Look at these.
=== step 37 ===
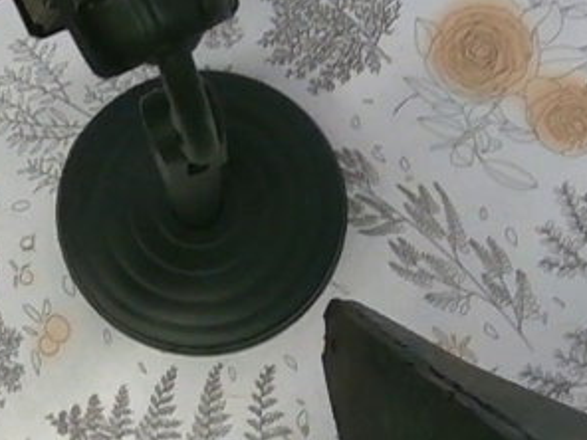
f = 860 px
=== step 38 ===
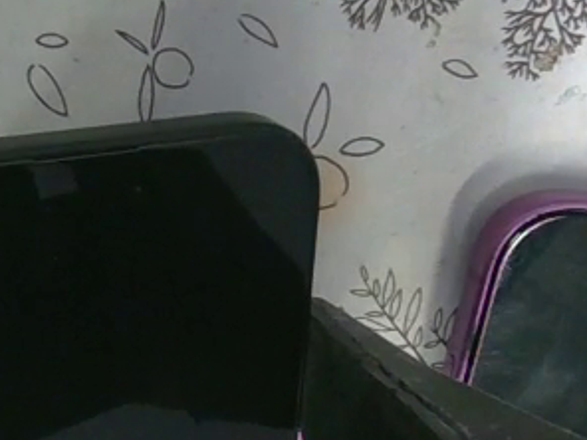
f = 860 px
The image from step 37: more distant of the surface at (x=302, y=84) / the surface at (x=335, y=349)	The surface at (x=302, y=84)
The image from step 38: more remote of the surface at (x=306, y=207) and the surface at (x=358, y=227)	The surface at (x=358, y=227)
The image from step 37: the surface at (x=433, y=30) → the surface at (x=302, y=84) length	55 millimetres
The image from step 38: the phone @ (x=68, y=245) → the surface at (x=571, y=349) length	87 millimetres
